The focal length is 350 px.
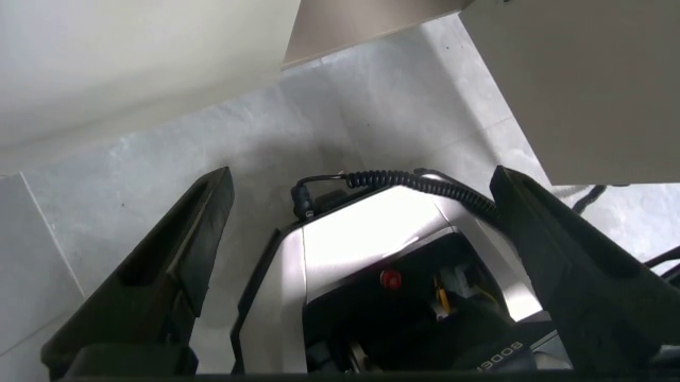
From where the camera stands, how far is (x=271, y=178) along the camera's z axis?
26.17 inches

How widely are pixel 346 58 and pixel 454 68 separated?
0.251m

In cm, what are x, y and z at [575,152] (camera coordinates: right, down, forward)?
(42.7, -7.3, 60.8)

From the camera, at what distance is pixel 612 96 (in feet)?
1.663

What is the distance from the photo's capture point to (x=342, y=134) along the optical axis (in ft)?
2.297

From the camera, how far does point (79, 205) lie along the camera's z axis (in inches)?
22.64

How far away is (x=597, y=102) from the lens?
1.741 ft

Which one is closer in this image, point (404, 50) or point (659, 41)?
point (659, 41)

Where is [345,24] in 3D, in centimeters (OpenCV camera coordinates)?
(1.8, -27.8, 57.0)

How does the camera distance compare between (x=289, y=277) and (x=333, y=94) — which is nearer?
(x=289, y=277)

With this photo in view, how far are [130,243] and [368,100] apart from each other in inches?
20.39

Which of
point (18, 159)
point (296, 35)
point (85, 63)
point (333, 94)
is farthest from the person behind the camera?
point (333, 94)

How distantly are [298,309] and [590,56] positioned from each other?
0.555 m

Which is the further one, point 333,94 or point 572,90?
point 333,94

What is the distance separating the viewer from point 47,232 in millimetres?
558

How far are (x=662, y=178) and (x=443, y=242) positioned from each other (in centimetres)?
34.2

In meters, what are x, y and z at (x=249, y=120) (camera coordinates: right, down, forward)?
(-0.160, -0.137, 0.648)

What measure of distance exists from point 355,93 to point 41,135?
0.509m

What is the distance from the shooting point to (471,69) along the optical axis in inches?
30.72

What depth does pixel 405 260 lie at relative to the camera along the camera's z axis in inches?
19.31

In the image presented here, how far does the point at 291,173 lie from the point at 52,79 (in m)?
0.434

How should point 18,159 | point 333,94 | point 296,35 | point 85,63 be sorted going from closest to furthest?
point 85,63
point 18,159
point 296,35
point 333,94

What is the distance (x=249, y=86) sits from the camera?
0.505 meters
